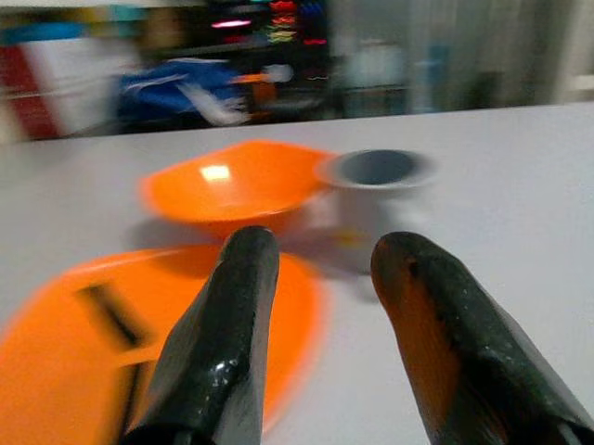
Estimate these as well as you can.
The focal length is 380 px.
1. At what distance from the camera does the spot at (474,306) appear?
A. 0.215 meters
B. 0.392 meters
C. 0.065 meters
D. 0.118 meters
C.
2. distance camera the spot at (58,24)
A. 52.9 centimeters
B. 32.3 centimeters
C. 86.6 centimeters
C.
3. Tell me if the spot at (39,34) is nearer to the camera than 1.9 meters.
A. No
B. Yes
B.
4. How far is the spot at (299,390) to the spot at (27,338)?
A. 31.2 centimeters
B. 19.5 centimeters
B.
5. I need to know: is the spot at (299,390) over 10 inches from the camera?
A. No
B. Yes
A.
